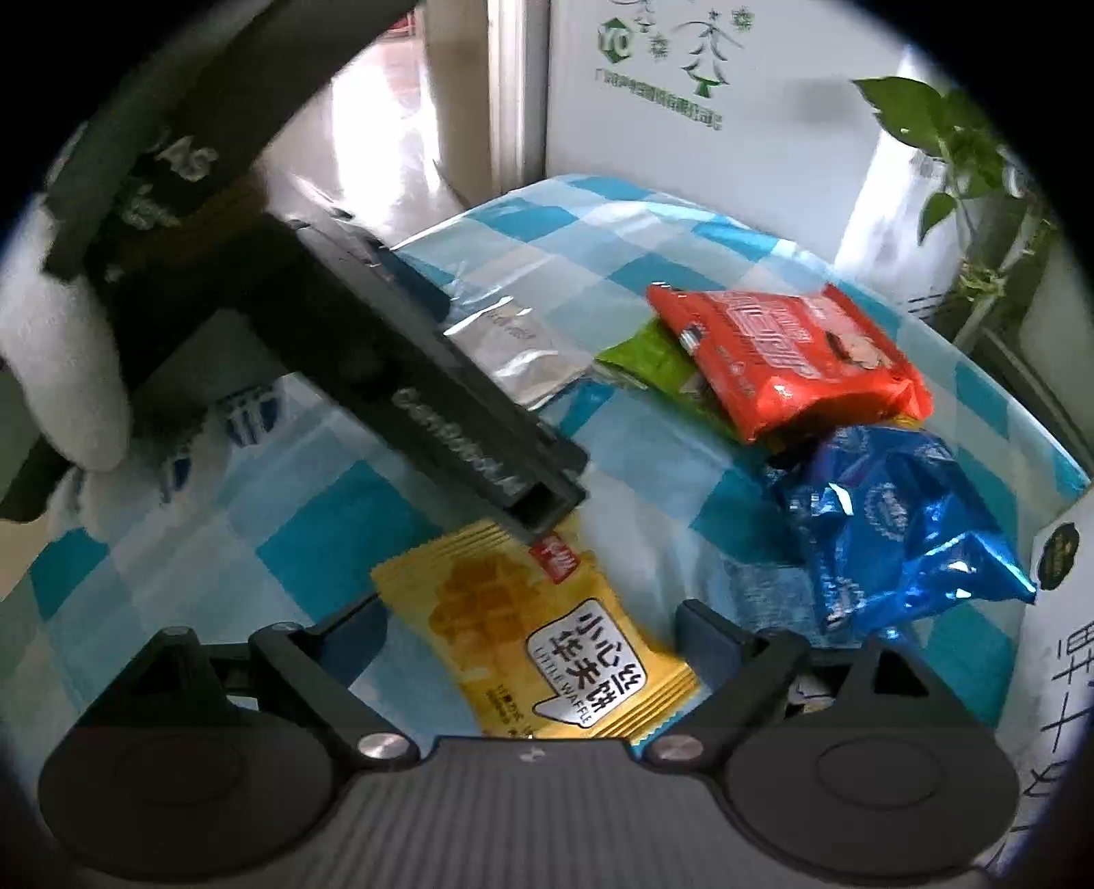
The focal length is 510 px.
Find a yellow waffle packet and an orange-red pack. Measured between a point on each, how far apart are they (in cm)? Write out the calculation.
Yellow waffle packet: at (530, 628), depth ~ 13.3 cm
Orange-red pack: at (807, 362), depth ~ 16.7 cm
Difference across the image ~ 13.2 cm
Depth difference = 16.7 - 13.3 = 3.4 cm
Total distance = sqrt(difference across the image**2 + depth difference**2) = sqrt(13.2**2 + 3.4**2) = 13.6 cm
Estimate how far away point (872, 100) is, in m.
0.18
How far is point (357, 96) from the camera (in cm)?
171.8
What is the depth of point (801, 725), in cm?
5.5
